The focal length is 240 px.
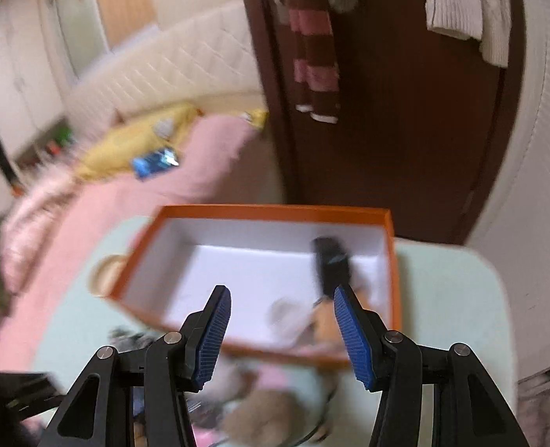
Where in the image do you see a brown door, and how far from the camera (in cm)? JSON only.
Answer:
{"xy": [399, 138], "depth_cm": 63.3}

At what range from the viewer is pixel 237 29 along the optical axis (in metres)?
0.57

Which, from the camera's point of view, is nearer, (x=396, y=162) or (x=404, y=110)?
(x=404, y=110)

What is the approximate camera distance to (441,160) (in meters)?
0.61

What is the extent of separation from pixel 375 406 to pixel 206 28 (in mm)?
968

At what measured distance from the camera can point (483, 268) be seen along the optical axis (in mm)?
198

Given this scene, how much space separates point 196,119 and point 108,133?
586 mm

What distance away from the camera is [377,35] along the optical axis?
17.19 inches

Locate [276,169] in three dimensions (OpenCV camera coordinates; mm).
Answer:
(4, -213, 932)

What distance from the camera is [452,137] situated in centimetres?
53.6

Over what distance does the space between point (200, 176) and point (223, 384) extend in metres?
0.54

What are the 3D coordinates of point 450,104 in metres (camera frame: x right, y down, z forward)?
(0.483, -0.333, 0.474)

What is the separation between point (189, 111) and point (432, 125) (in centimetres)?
83.6

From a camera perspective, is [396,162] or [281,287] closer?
[281,287]

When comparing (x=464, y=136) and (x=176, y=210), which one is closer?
(x=176, y=210)

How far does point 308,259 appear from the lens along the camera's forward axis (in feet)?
0.83

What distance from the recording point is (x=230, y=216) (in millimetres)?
248

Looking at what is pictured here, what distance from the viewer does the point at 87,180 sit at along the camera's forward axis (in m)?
0.83
